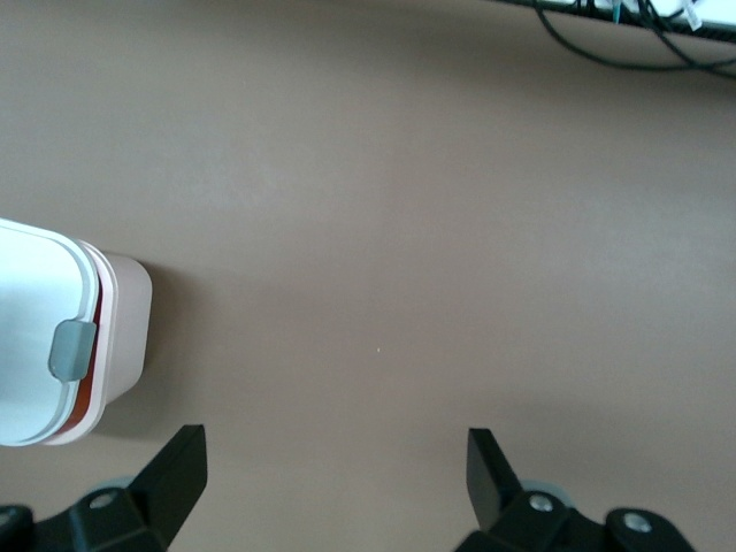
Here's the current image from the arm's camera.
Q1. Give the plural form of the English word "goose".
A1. Geese

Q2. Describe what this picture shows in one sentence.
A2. A white container with a partly open pale lid sits at the left on a plain beige-grey surface, with two black gripper fingers at the bottom and dark cables in the top right corner.

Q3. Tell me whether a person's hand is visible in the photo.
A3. No, there isn't one.

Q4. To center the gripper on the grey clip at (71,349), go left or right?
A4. left

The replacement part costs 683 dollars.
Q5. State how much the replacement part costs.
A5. The replacement part costs 683 dollars.

